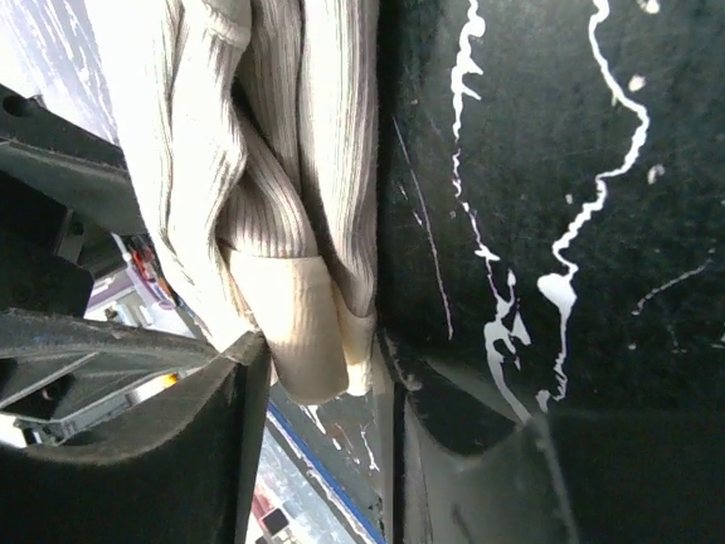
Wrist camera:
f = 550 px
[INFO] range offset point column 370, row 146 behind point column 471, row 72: 2.4 cm
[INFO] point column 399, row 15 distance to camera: 8.7 cm
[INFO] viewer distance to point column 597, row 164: 7.2 cm
